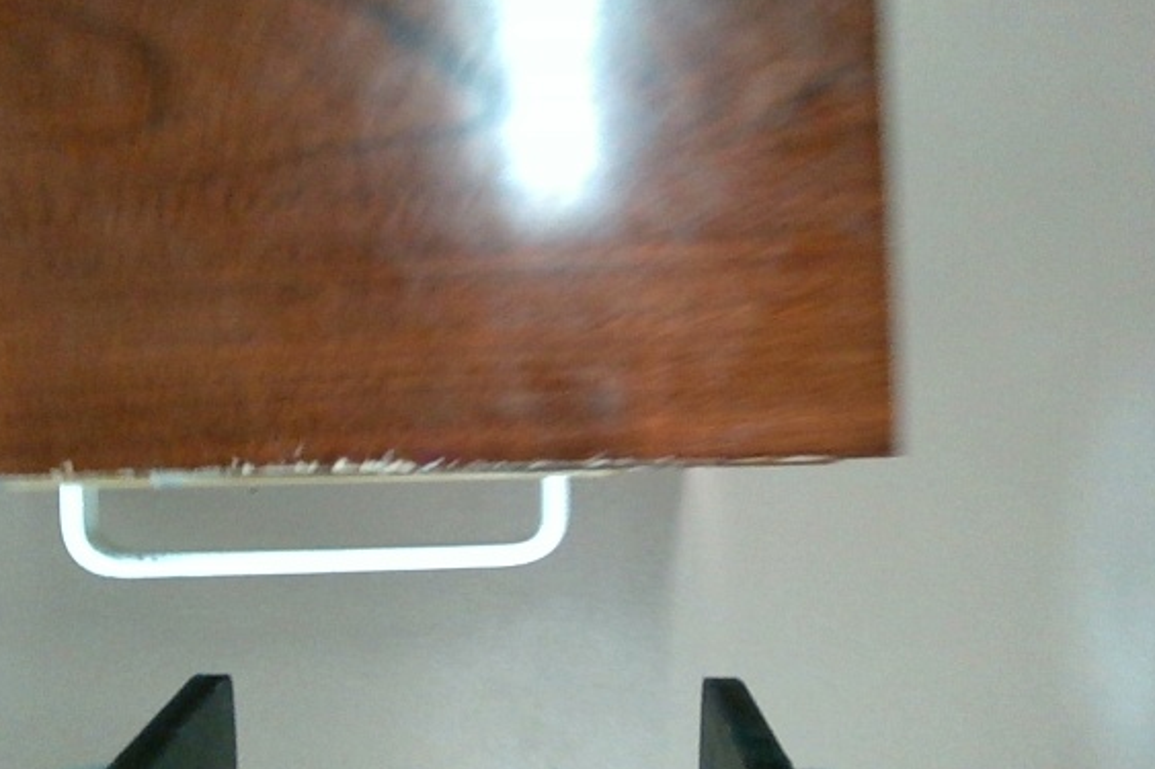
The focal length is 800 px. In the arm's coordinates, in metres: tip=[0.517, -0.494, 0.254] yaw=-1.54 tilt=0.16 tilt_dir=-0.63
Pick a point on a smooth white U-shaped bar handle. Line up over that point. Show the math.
Smooth white U-shaped bar handle: at (107, 562)
Spot straight below the gripper: (452, 555)
Error right in the image: about -0.177 m
Error up in the image: about 0.001 m
Image right, in the arm's axes = (cos(yaw), sin(yaw)) = (cos(-1.54), sin(-1.54)) = (0.031, -1.000)
Image up, in the arm's axes = (-sin(yaw), cos(yaw)) = (1.000, 0.031)
Move = error right * image right + error up * image up = -0.177 * (0.031, -1.000) + 0.001 * (1.000, 0.031) = (-0.004, 0.177) m
Goal = tip + move = (0.517, -0.494) + (-0.004, 0.177) = (0.513, -0.317) m
Distance to move = sqrt((-0.004)^2 + 0.177^2) = 0.177 m
Lined up before the move (within 0.02 m)? 0.177 >= 0.02, so no
